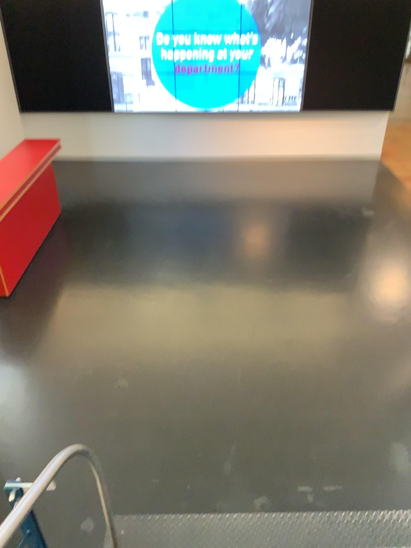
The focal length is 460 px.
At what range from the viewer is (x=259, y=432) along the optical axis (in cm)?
326

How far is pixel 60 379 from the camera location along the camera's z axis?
3.68 meters

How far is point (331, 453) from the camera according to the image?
3109 mm

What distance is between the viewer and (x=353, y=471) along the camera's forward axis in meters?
2.99

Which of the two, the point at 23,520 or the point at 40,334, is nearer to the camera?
the point at 23,520

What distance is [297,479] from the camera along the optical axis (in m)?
2.93

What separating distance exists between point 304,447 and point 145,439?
1.10 m

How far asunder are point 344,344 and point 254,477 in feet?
5.21

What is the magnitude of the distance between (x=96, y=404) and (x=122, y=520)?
1.06 metres

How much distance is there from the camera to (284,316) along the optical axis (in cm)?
441

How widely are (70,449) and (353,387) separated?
2559 millimetres

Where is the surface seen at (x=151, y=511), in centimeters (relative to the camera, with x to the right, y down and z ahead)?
(-30, 141, 263)

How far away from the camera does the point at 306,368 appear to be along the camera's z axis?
3.80 m

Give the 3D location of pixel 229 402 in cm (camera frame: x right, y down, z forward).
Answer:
(19, 103, 350)

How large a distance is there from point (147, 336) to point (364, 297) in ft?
7.36

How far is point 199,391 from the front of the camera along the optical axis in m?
3.59

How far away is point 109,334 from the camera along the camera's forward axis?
13.7ft

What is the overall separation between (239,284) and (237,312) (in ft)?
1.69

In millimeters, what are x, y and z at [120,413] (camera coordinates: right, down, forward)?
(-632, 1082, 3395)
